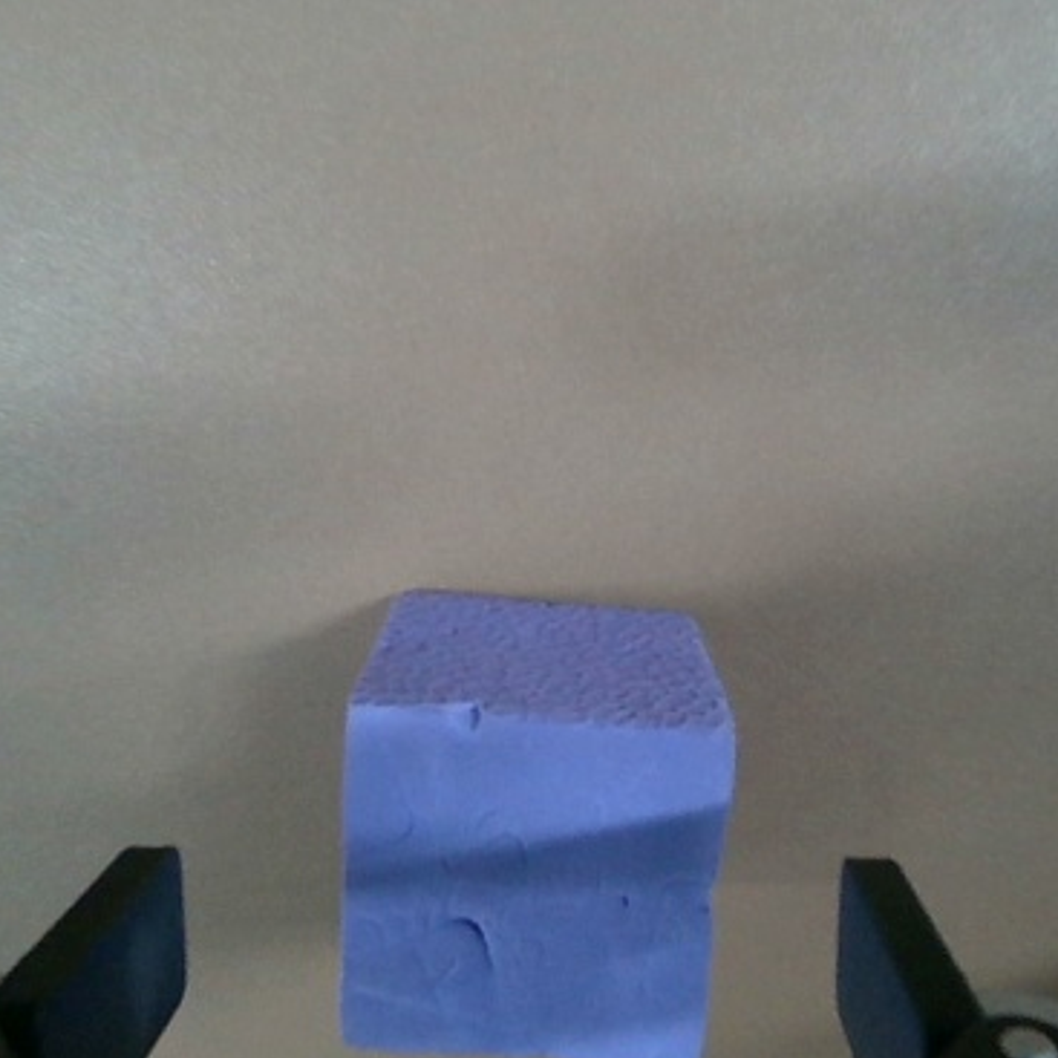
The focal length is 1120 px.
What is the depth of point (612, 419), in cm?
21.7
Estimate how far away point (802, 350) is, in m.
0.21
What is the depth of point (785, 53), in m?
0.20
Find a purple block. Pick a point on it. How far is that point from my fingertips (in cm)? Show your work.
Where the fingertips would meet: at (512, 916), depth ≈ 16.4 cm
Purple block: at (537, 776), depth ≈ 17.0 cm
Ahead = object depth − fingertip depth = 17.0 − 16.4 = 0.6 cm
Right of the fingertips ≈ 0.3 cm
Down from the fingertips ≈ -1.9 cm
Straight-line distance = √(ahead² + right² + down²) = √(0.6² + 0.3² + (-1.9)²) = 2.0 cm
